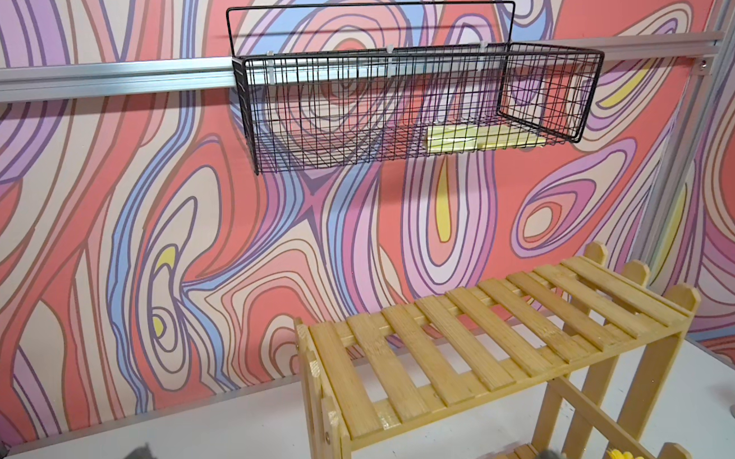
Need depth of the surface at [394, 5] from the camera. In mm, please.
515 millimeters
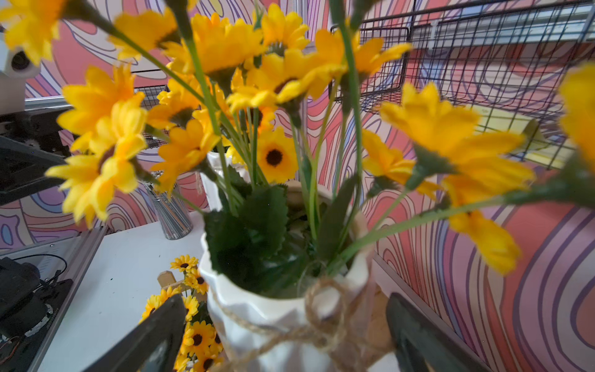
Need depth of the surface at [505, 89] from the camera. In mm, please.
284 millimeters
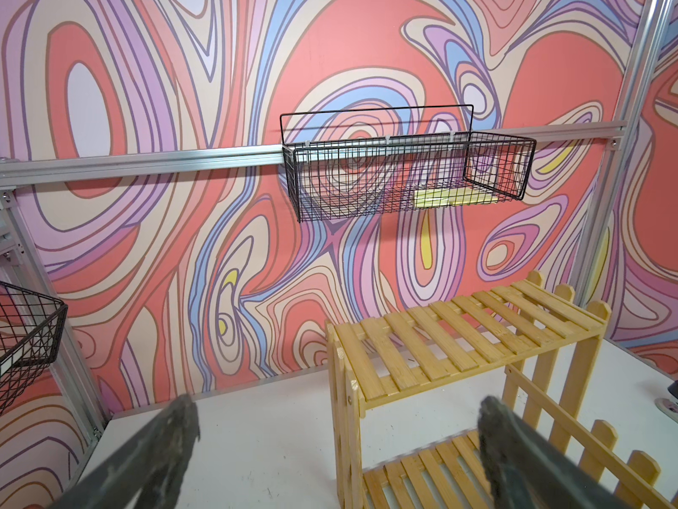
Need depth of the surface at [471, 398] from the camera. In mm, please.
571 millimeters
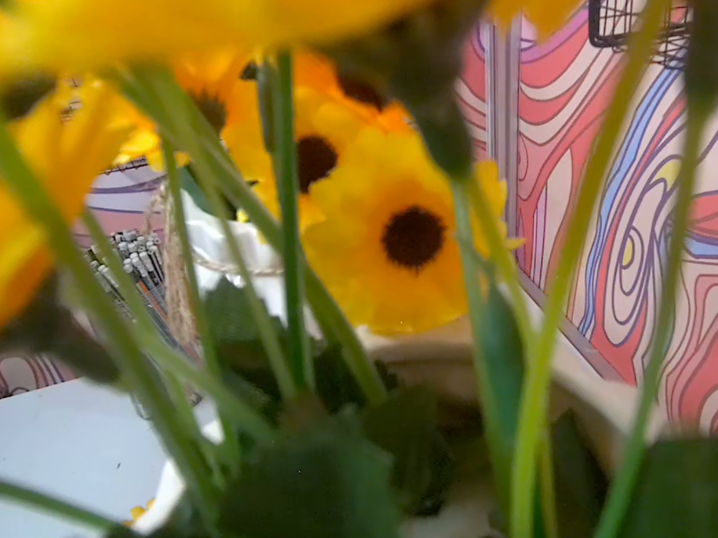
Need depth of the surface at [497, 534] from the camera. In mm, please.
87 millimeters
